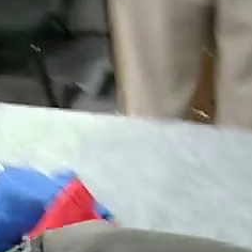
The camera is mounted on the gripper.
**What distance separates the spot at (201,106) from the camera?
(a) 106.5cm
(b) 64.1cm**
(a) 106.5cm

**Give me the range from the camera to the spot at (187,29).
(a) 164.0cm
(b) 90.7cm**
(b) 90.7cm

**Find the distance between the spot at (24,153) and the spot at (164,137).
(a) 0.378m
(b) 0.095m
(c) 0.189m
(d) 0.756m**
(c) 0.189m

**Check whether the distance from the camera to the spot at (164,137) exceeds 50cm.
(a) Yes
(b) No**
(a) Yes

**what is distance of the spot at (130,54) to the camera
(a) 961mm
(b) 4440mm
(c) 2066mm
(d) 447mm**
(a) 961mm

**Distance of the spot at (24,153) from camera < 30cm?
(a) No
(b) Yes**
(a) No

